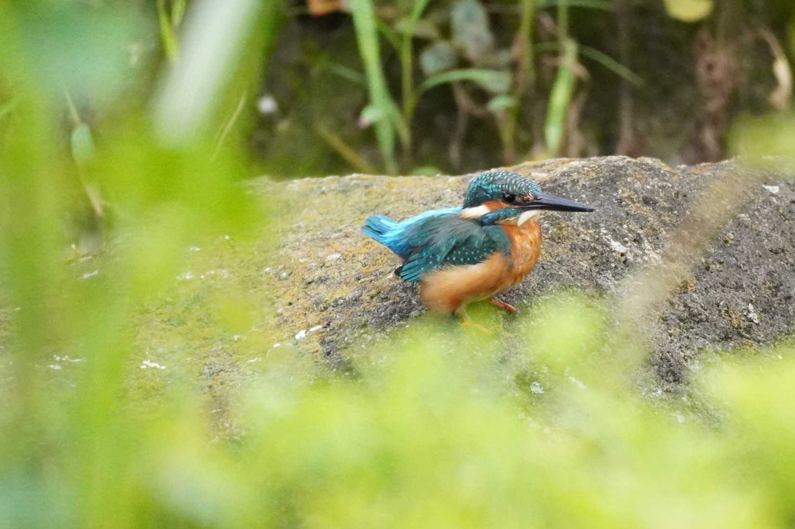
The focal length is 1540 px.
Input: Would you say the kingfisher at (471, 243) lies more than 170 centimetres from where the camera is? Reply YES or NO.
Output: NO
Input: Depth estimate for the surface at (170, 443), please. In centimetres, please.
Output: 44.2 centimetres
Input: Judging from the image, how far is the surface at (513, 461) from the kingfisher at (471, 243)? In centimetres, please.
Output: 34.5 centimetres
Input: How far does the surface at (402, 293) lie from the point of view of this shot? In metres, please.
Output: 0.809 metres
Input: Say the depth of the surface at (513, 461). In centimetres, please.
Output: 43.5 centimetres
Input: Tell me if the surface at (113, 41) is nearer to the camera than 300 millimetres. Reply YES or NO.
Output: NO
